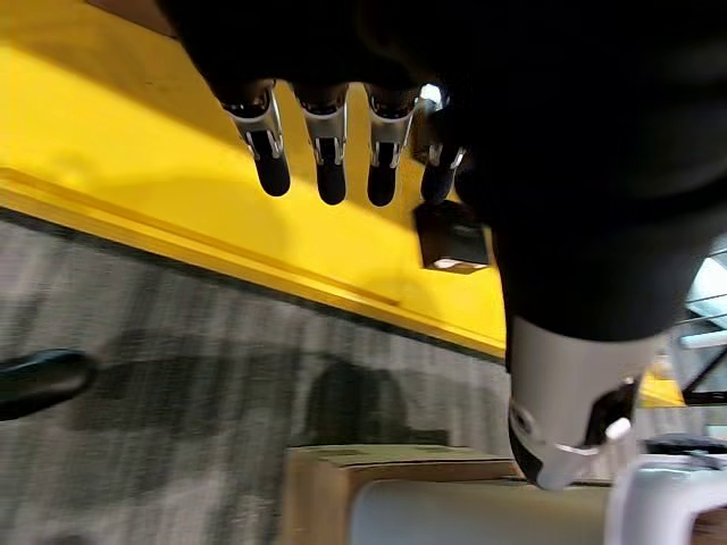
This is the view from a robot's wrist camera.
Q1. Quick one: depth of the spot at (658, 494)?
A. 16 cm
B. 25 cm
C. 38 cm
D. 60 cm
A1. A

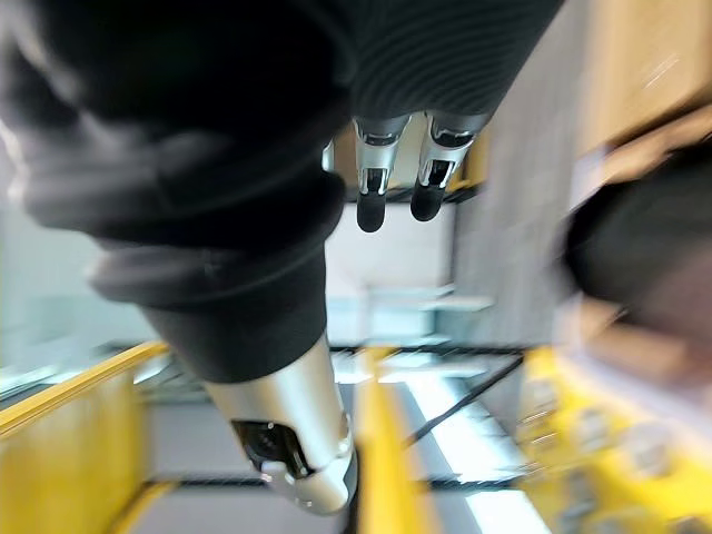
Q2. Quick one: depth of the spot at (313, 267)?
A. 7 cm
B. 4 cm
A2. A

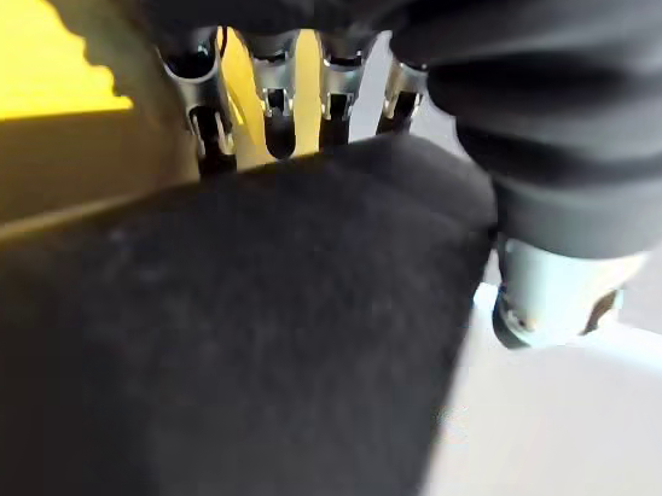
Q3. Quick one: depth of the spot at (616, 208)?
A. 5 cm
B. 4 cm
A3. A

